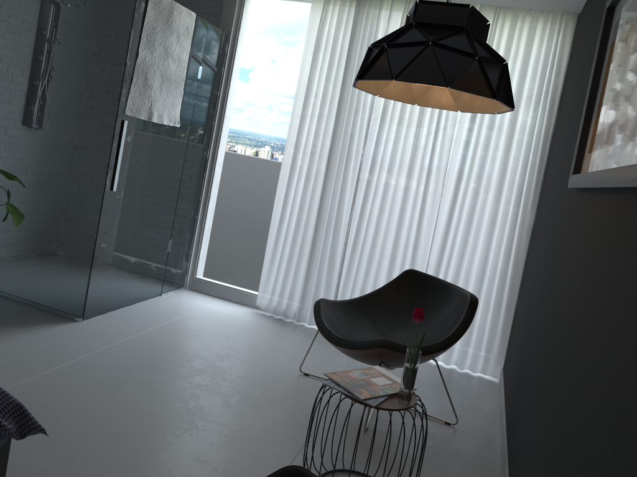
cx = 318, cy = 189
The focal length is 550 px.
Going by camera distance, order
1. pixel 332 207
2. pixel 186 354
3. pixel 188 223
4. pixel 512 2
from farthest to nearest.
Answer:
pixel 188 223 → pixel 332 207 → pixel 512 2 → pixel 186 354

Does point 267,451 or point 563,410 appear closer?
point 563,410

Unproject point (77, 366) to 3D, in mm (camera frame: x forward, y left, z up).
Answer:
(2793, 1225, -899)

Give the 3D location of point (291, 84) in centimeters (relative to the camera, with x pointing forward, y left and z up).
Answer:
(431, 21, 83)

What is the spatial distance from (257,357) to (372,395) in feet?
4.84

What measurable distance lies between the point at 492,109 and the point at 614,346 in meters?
1.20

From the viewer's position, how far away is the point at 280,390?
9.70 ft

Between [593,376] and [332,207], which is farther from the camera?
[332,207]

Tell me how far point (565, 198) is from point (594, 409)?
4.36 ft

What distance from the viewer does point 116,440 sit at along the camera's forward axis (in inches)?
87.1

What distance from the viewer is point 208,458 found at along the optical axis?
2.21 m

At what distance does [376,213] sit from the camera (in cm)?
402

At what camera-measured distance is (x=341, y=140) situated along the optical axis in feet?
13.4

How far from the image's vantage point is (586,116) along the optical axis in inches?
80.5

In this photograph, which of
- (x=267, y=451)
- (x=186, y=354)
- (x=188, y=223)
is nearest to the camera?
(x=267, y=451)

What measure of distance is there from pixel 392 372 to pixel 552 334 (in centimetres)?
174

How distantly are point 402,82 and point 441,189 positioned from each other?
66.3 inches

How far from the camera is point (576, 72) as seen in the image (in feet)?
9.81

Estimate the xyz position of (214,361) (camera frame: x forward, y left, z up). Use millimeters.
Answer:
(3175, 602, -993)

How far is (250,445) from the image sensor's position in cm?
237

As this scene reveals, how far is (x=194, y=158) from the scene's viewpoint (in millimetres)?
4265

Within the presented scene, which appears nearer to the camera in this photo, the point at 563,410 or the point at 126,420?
the point at 563,410

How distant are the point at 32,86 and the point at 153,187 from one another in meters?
0.99
